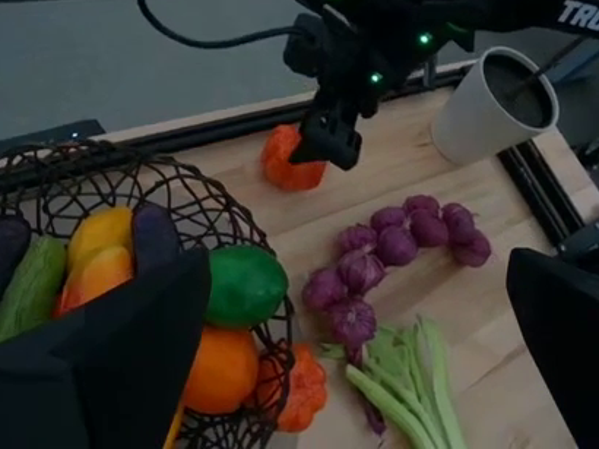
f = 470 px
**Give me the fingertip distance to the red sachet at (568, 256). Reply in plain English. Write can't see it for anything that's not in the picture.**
can't see it

